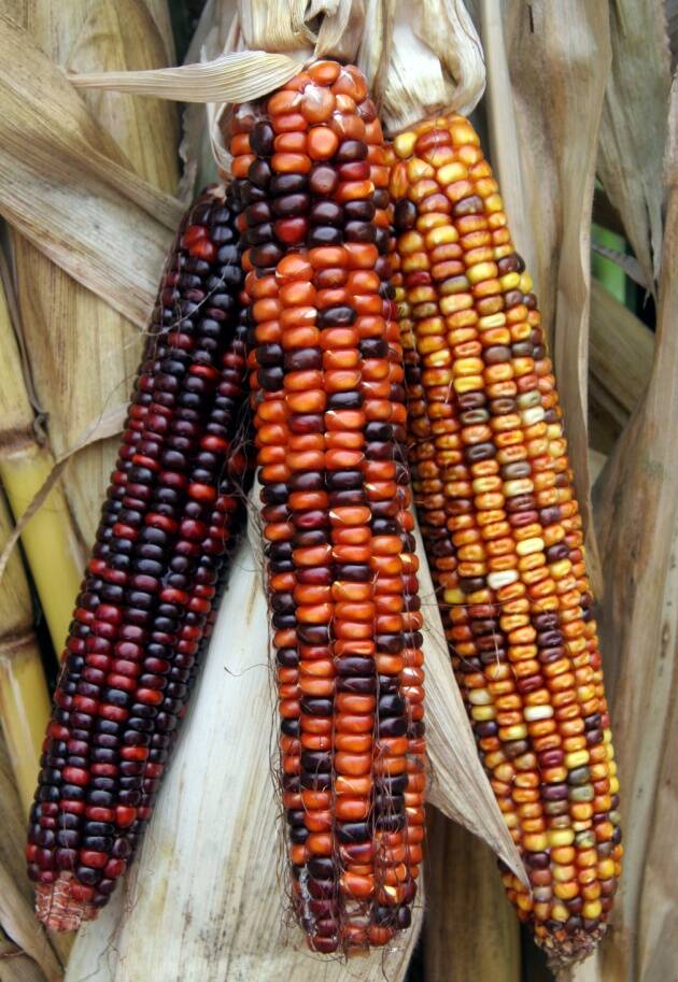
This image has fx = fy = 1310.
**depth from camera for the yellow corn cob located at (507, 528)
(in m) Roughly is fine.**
0.33 m

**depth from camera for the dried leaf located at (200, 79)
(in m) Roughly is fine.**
0.31 m

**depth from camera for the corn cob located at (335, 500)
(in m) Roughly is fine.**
0.30 m

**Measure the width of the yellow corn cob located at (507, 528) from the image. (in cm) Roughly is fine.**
4 cm

